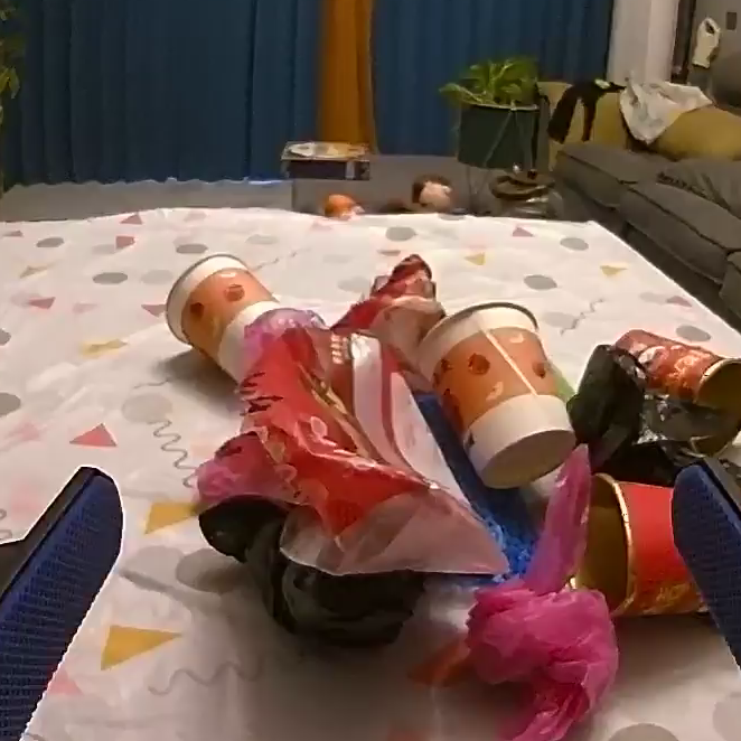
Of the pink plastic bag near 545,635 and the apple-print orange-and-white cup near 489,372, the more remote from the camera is the apple-print orange-and-white cup.
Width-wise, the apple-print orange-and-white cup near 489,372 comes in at 5.8 cm.
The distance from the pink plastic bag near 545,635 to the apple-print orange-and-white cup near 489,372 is 14.9 cm.
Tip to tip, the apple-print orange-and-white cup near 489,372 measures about 9.7 cm.
